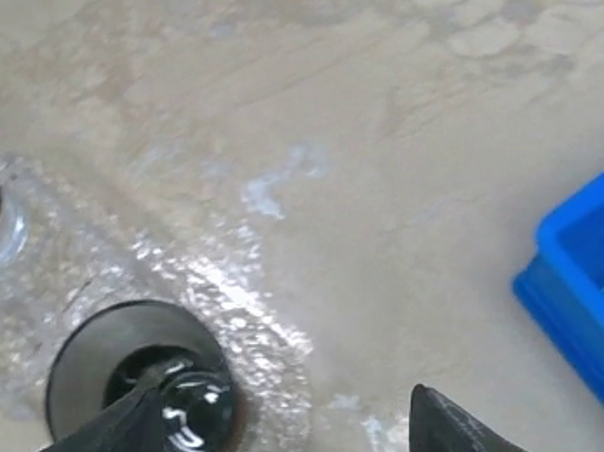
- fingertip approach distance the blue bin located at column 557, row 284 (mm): 142
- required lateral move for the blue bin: right
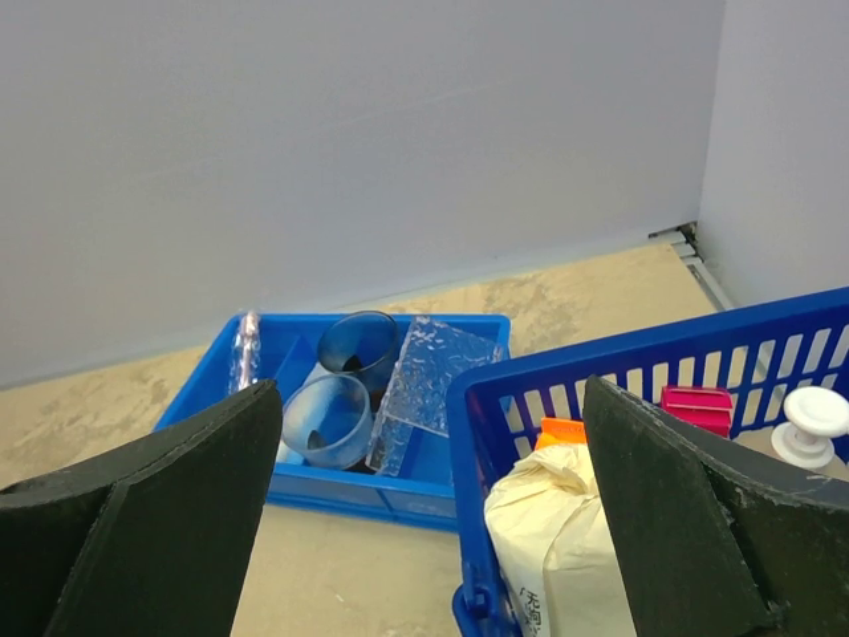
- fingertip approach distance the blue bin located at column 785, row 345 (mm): 128
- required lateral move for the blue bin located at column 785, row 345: right
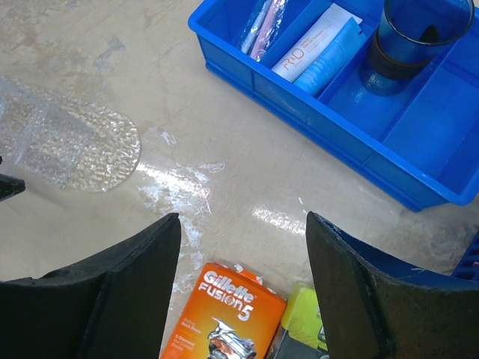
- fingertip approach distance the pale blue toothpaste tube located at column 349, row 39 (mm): 303
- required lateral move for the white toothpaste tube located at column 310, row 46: right
